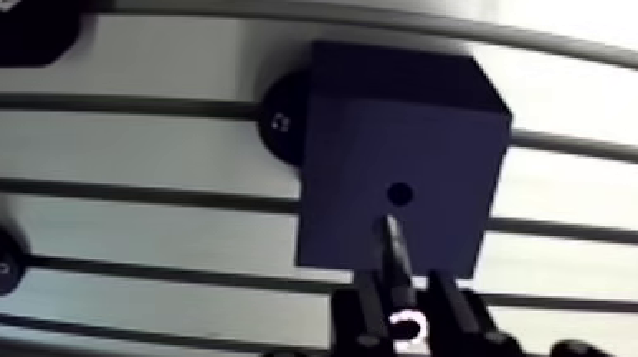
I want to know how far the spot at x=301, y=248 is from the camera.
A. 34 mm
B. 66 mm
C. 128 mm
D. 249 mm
D

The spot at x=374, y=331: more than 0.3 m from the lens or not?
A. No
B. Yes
A

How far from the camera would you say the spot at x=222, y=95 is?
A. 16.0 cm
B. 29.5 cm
B

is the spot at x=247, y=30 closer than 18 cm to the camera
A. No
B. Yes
A

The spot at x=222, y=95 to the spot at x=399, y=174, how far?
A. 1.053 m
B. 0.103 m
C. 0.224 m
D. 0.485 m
B

